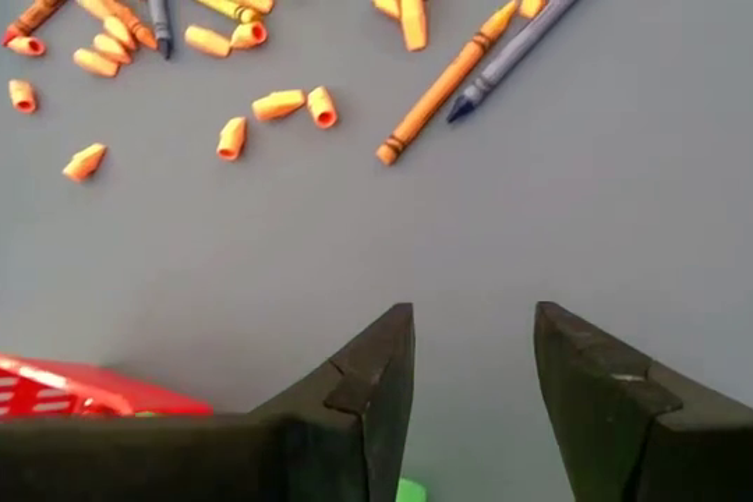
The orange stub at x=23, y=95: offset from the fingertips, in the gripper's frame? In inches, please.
11 in left / 2 in up / 8 in forward

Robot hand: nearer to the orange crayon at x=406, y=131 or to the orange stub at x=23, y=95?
The orange crayon

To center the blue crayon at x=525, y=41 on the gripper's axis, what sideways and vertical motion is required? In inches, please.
1 in right / 3 in up

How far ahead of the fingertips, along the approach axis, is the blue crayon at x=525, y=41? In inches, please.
5 in

